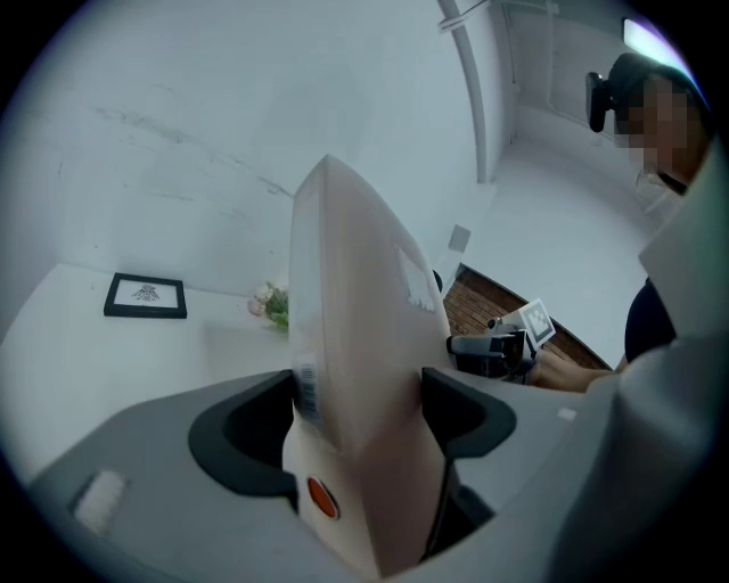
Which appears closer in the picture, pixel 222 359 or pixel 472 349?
pixel 472 349

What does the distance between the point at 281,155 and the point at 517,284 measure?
5.651ft

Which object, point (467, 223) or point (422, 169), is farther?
point (467, 223)

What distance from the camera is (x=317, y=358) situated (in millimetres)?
67

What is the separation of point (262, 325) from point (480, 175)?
70.68 inches

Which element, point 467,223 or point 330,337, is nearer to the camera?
point 330,337

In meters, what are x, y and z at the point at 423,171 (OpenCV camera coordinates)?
(0.273, -0.514, 0.648)

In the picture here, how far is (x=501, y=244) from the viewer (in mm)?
1231

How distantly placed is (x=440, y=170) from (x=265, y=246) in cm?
87.6

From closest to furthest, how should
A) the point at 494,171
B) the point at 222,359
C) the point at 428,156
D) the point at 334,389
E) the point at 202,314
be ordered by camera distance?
the point at 334,389
the point at 222,359
the point at 202,314
the point at 428,156
the point at 494,171

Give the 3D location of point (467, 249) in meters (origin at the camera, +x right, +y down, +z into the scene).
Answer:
(0.953, -0.342, 1.379)

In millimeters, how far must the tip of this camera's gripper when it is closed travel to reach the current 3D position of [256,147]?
432

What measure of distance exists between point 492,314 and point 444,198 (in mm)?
1118

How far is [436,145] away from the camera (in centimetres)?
60.7

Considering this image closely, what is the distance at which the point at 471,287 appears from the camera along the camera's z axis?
1466 mm

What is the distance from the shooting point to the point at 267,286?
0.403 m

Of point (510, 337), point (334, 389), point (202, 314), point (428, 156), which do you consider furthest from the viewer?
point (428, 156)

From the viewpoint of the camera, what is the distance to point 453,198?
3.319ft

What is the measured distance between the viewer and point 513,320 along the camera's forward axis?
0.220 m

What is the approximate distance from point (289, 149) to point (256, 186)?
4.34 inches

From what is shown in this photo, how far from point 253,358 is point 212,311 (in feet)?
0.482

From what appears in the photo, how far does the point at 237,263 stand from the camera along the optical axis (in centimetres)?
36.9

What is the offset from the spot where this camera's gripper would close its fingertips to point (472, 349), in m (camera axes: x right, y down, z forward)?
(0.136, 0.026, 0.084)

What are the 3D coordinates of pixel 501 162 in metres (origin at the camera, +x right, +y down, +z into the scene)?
(1.454, -1.304, 1.238)

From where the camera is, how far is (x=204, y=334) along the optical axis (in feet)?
0.820

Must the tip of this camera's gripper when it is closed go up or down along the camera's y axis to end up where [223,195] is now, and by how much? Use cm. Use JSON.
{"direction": "up", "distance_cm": 24.3}

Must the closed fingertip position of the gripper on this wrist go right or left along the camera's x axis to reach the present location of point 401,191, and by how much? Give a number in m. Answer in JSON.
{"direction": "right", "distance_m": 0.155}
